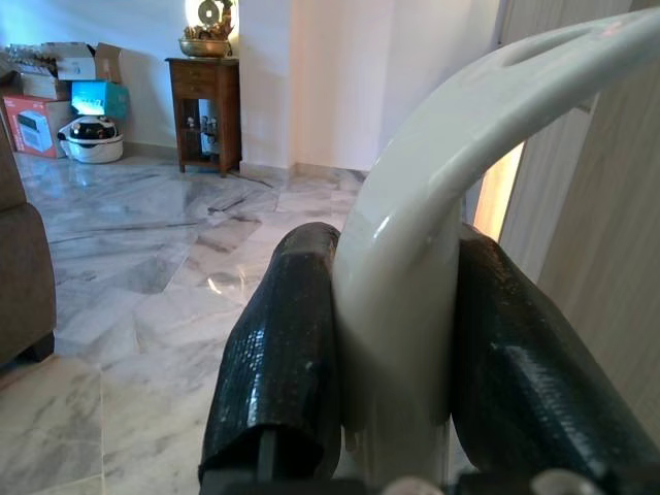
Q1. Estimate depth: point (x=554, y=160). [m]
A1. 0.697 m.

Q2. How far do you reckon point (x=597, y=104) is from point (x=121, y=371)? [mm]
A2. 1170 mm.

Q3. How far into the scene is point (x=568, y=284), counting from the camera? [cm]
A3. 63.1 cm.

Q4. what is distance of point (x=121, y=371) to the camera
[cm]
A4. 108.5 cm.

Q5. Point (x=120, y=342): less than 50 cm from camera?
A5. No.

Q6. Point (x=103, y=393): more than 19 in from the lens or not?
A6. Yes.

